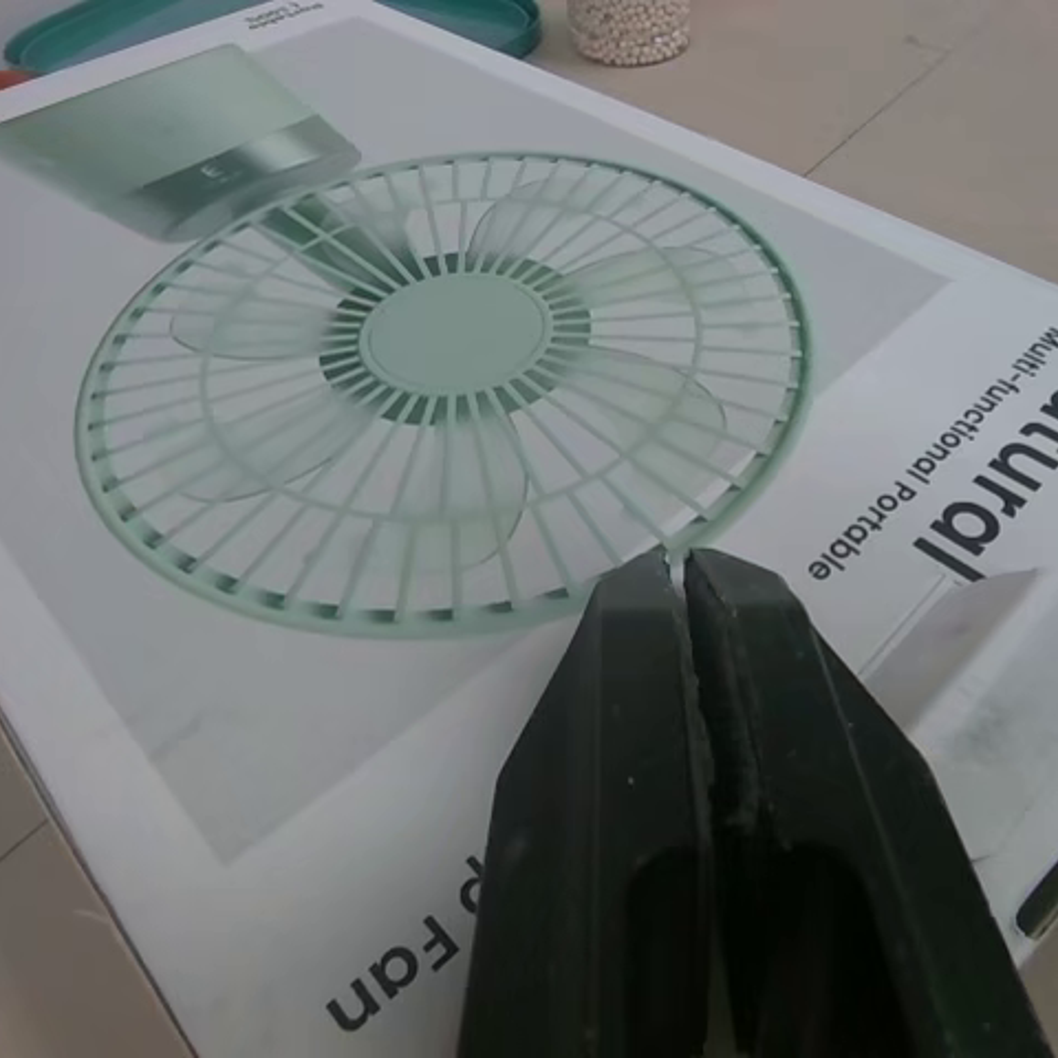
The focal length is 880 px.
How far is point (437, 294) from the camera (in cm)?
13.7
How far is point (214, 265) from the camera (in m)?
0.144
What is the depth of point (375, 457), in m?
0.116
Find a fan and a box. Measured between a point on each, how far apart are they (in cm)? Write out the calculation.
Fan: at (428, 391), depth ≈ 12.3 cm
Box: at (355, 331), depth ≈ 13.2 cm
Gap across the image ≈ 1.7 cm
Depth gap = 13.2 - 12.3 = 0.9 cm
Distance = √(gap across the image² + depth gap²) = √(1.7² + 0.9²) = 1.9 cm
